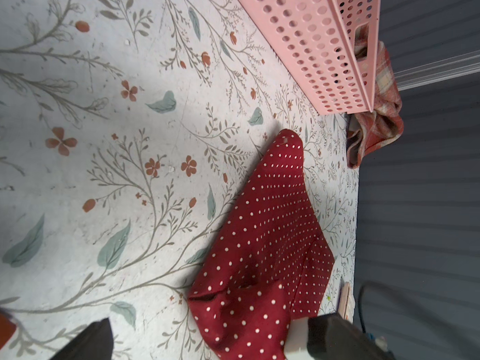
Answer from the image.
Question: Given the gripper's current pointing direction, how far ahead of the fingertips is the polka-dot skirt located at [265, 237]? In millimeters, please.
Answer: ~155 millimeters

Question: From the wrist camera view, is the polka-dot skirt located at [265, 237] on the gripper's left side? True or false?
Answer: False

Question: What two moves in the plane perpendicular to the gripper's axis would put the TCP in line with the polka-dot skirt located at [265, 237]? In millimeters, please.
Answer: 56 millimeters right, then 66 millimeters down

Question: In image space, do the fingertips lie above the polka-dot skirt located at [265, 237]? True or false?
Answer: False

